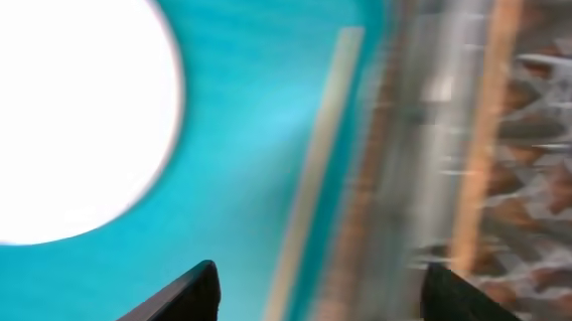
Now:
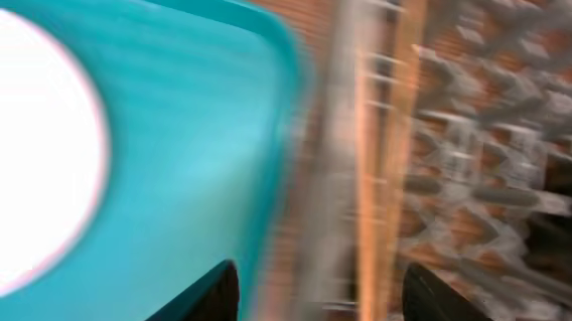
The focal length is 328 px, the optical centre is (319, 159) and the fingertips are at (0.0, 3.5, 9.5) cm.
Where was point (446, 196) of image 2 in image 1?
[545, 152]
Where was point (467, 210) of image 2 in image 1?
[567, 170]
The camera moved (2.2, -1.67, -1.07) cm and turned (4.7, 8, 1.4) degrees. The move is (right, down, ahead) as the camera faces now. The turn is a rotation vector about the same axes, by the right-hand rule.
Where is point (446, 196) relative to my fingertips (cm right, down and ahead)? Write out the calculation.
Match in image 1: (545, 152)
Lens distortion: small
Corrected for the turn = (545, 152) rotated by (-4.7, -8, -1.4) degrees = (483, 174)
Disparity in x = 483 − 446 = 37 px
Pixels from centre = 483 − 319 = 164 px
Depth = (focal length × move right − pixels from centre × move ahead) ÷ disparity = (328 × 2.2 − 164 × (-1.07)) ÷ 37 = (721.6 − (-175.48)) ÷ 37 = 897.08 ÷ 37 = 24.2 cm
Right of the camera = (x − centre x) × depth ÷ focal length = (446 − 319) × 24.2 ÷ 328 = 9.4 cm
Down from the camera = (y − centre y) × depth ÷ focal length = (196 − 159) × 24.2 ÷ 328 = 2.7 cm
From the fingertips = (right, down, depth) − fingertips = (9.4, 2.7, 24.2) − (0.0, 3.5, 9.5) = (9.4, -0.8, 14.7) cm
Between the fingers? no
